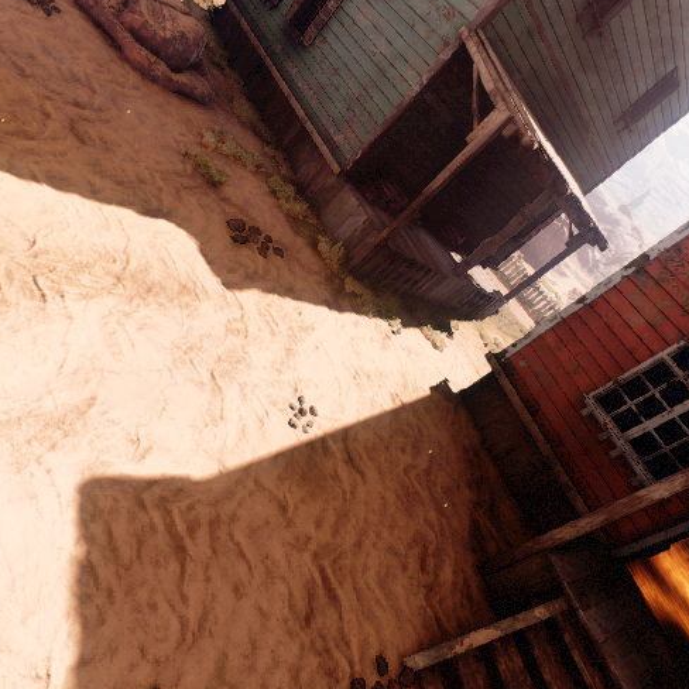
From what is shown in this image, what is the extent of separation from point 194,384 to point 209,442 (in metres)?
0.57

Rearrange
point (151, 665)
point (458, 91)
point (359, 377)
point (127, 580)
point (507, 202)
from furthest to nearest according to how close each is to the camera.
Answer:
point (507, 202), point (458, 91), point (359, 377), point (127, 580), point (151, 665)

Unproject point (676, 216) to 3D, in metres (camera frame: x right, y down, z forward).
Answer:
(58.18, -22.61, 78.59)

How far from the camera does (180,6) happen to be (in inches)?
321

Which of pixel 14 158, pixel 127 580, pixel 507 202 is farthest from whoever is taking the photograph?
pixel 507 202

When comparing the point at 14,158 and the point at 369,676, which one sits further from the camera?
the point at 14,158

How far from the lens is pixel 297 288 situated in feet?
21.3

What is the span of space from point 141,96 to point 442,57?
16.4ft

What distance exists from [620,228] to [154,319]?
232ft

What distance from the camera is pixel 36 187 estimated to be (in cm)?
418

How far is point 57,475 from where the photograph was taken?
2.85 meters

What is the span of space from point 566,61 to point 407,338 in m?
6.26

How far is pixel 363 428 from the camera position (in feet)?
18.1

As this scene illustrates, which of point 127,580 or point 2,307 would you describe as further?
point 2,307

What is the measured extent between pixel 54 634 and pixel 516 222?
9482mm

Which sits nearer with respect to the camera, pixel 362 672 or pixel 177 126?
pixel 362 672

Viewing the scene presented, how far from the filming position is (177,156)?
6557 millimetres

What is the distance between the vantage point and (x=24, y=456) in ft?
9.16

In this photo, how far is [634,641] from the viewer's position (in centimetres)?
498

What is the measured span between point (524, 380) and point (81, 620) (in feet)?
21.7

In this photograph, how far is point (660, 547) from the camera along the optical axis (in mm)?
5805

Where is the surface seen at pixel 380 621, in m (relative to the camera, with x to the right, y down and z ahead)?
(0.30, 2.33, 3.99)

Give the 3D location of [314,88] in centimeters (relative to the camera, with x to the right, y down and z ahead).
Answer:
(-65, -547, 927)
